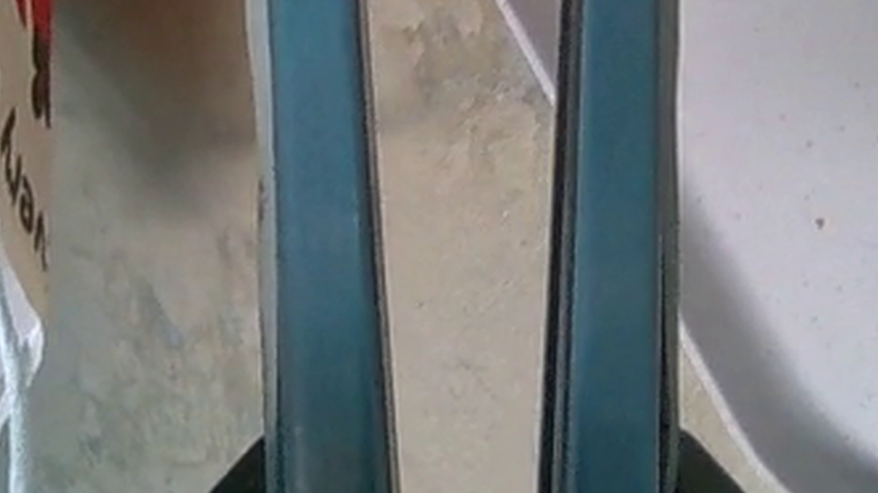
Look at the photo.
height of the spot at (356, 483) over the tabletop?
about 11.9 centimetres
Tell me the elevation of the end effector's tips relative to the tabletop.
about 10.0 centimetres
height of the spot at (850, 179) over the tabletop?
about 0.0 centimetres
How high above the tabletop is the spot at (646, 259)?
about 9.7 centimetres
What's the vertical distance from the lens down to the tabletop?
about 15.7 centimetres
